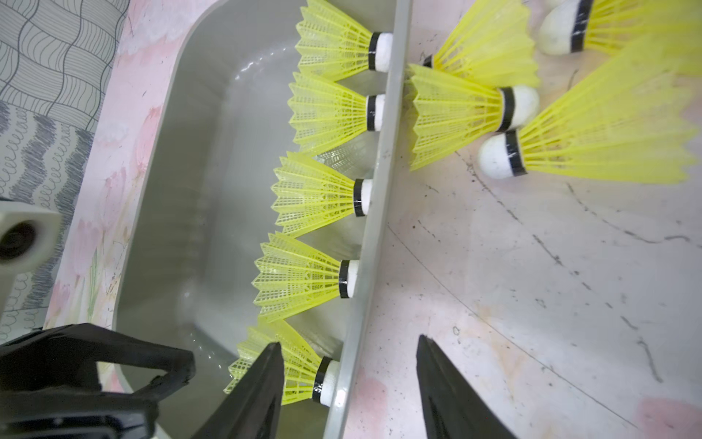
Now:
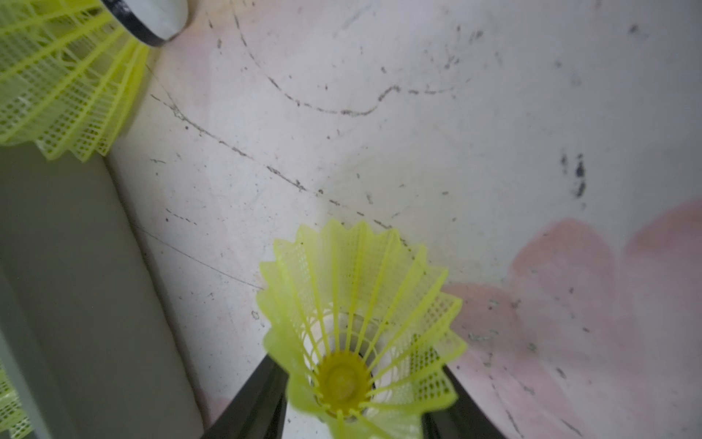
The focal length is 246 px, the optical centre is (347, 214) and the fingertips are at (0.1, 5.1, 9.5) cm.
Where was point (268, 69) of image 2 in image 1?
[570, 179]
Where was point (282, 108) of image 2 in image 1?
[570, 206]
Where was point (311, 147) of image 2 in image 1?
[583, 240]
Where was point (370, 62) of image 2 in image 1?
[668, 214]
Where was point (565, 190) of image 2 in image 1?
out of view
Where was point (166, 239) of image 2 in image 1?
[404, 239]
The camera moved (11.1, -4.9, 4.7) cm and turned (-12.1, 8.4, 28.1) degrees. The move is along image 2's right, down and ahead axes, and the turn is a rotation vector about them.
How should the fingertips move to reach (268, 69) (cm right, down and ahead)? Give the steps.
Match in image 1: (570, 179)
Lens distortion: small
Corrected for the turn = (570, 179) rotated by (12.1, -8.4, -28.1) degrees = (477, 39)
Shift in x = 477 - 268 = 209 px
Pixels from centre = 477 - 347 = 130 px
Depth = (focal length * move right - pixels from centre * move ahead) / shift = (246 * 11.1 - 130 * 4.7) / 209 = (2730.6 - 611) / 209 = 2119.6 / 209 = 10.1 cm
Right of the camera ≈ -3.2 cm
Down from the camera ≈ -5.6 cm
Offset = (right, down, depth) - fingertips = (-3.2, -5.6, 10.1) - (0.1, 5.1, 9.5) = (-3.3, -10.7, 0.6) cm
Would the fingertips close on that exact spot? no
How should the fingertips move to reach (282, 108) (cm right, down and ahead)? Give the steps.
Match in image 1: (570, 206)
Lens distortion: small
Corrected for the turn = (570, 206) rotated by (12.1, -8.4, -28.1) degrees = (486, 65)
Shift in x = 486 - 282 = 204 px
Pixels from centre = 486 - 347 = 139 px
Depth = (focal length * move right - pixels from centre * move ahead) / shift = (246 * 11.1 - 139 * 4.7) / 204 = (2730.6 - 653.3) / 204 = 2077.3 / 204 = 10.2 cm
Right of the camera ≈ -2.7 cm
Down from the camera ≈ -4.1 cm
Offset = (right, down, depth) - fingertips = (-2.7, -4.1, 10.2) - (0.1, 5.1, 9.5) = (-2.8, -9.2, 0.7) cm
Would the fingertips close on that exact spot? no
